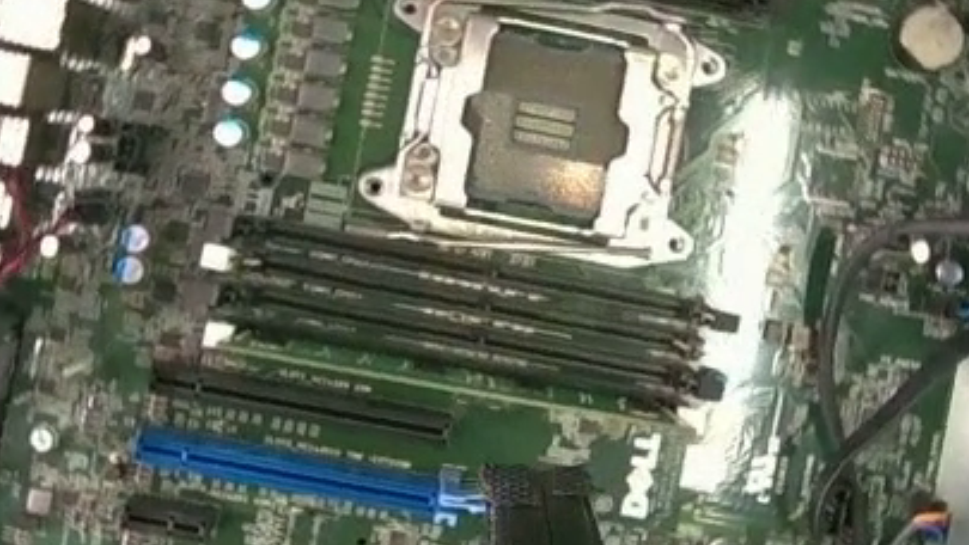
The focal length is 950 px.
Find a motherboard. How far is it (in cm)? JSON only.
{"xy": [455, 139], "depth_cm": 28.3}
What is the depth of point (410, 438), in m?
0.29
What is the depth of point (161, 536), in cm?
27.9
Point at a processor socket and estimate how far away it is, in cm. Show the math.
Position in the image: (546, 115)
Endpoints: (525, 250), (557, 4)
Span in the image = √((557 - 525)² + (250 - 4)²) = 248 px
Real span ≈ 7.6 cm
Distance from the camera = focal length × real span / span in the image = 950 × 7.6 / 248 = 29.1 cm
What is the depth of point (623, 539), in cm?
28.8
